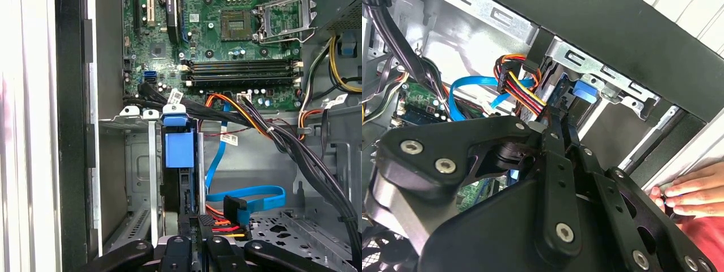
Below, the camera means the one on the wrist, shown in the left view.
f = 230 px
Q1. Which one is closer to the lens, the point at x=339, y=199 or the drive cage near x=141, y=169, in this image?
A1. point at x=339, y=199

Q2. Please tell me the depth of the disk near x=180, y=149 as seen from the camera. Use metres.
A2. 0.172

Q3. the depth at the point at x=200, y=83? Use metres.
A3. 0.294

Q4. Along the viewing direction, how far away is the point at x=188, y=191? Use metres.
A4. 0.178

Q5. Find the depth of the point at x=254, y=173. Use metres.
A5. 0.326

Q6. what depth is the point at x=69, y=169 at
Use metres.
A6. 0.157

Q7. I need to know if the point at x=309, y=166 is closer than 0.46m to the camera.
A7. yes

